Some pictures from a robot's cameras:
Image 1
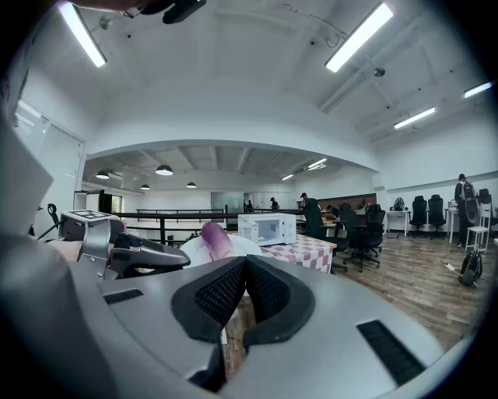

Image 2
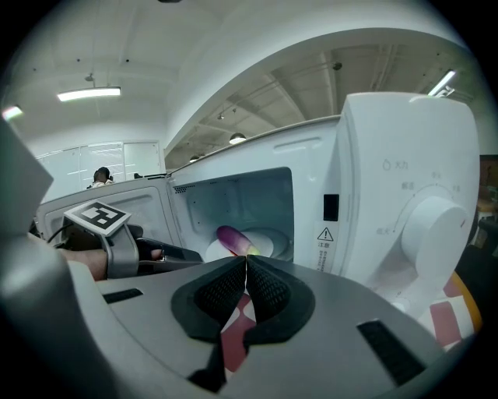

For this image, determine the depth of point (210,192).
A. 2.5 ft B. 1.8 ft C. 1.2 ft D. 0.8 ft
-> C. 1.2 ft
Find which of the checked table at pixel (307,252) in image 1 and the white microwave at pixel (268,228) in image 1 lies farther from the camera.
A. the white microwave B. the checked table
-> A. the white microwave
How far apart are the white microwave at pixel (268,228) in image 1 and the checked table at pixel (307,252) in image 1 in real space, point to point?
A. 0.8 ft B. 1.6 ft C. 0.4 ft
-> B. 1.6 ft
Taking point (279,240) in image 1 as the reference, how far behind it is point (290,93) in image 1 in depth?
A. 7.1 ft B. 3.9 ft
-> B. 3.9 ft
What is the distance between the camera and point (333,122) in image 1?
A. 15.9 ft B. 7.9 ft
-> B. 7.9 ft
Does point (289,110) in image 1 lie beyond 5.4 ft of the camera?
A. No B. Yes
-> B. Yes
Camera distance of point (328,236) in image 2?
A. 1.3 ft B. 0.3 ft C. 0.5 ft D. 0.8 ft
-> B. 0.3 ft
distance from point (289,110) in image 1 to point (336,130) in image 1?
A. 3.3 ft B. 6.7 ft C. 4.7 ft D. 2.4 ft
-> C. 4.7 ft
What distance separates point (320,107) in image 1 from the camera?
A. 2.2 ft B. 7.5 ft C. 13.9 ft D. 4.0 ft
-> B. 7.5 ft
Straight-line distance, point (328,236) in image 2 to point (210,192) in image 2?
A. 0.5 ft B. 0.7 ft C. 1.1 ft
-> C. 1.1 ft
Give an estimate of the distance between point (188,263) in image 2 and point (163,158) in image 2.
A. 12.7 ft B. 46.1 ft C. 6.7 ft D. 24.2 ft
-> A. 12.7 ft
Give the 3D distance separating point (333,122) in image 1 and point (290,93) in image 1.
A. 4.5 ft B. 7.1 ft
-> A. 4.5 ft
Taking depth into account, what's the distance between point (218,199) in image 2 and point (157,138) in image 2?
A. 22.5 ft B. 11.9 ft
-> B. 11.9 ft
